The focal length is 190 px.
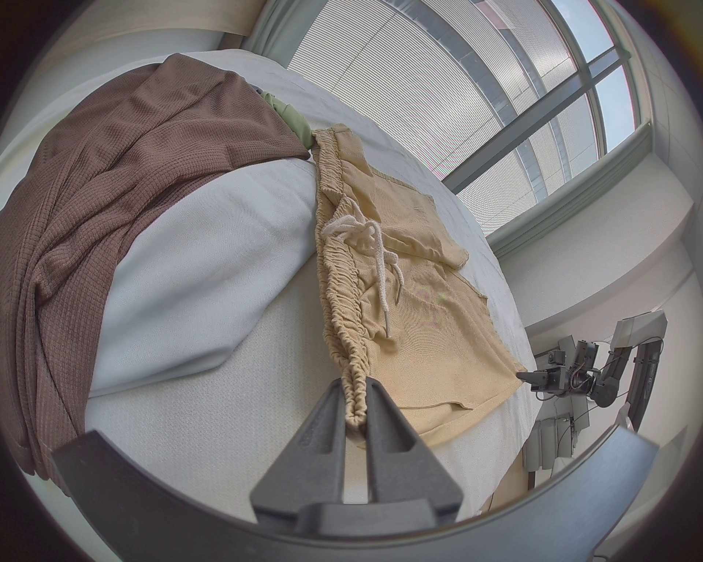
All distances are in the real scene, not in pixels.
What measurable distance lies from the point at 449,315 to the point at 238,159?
1.060ft

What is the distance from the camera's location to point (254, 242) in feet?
0.397

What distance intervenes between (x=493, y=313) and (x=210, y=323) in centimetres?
59.2

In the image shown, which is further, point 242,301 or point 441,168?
point 441,168

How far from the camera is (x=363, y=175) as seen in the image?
0.208 m

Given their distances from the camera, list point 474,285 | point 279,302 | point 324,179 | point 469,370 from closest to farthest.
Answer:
point 279,302 → point 324,179 → point 469,370 → point 474,285

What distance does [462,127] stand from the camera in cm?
92.2

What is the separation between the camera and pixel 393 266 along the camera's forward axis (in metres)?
0.194

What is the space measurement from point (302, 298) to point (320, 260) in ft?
0.128

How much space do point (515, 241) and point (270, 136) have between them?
2157mm

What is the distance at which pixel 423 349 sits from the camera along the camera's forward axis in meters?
0.206

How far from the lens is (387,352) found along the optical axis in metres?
0.166

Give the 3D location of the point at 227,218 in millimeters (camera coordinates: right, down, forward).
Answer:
(-78, -40, 104)

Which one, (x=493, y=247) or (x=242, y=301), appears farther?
(x=493, y=247)

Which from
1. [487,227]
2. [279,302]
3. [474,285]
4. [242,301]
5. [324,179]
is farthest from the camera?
[487,227]

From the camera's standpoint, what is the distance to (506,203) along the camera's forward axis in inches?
50.59

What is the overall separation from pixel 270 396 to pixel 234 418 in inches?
1.04

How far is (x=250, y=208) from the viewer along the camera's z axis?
118 millimetres

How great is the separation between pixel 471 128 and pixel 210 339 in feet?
5.268

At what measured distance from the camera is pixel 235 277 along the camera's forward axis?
0.360 feet

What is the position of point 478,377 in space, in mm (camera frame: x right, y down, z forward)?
(200, 149, 244)

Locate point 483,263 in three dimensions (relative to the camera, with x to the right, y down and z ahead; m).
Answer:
(0.541, -0.075, 0.678)

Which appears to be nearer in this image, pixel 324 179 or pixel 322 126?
pixel 324 179
